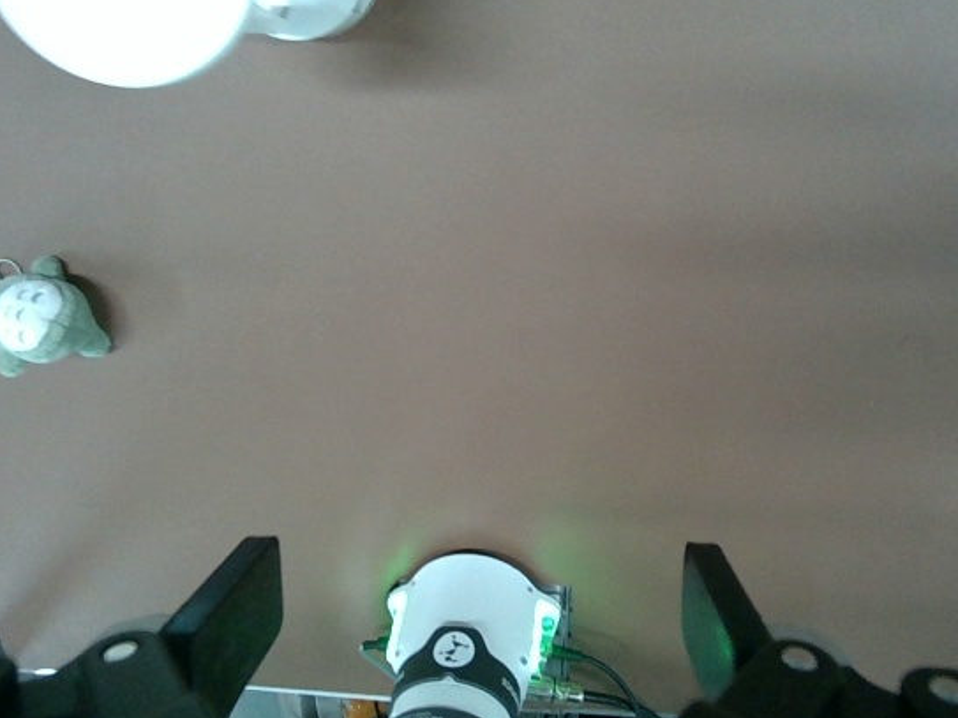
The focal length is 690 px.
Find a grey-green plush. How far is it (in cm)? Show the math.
Location: (37, 323)
Edge pixels: (25, 269), (47, 362)
Span in pixels = sqrt((47 - 25)**2 + (362 - 269)**2) = 96 px
Physical span ~ 8.3 cm
Distance from the camera = focal length * physical span / span in pixels = 690 * 8.3 / 96 = 59.7 cm
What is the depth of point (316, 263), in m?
0.594
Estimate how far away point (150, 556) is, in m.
0.762
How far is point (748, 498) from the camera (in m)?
0.666
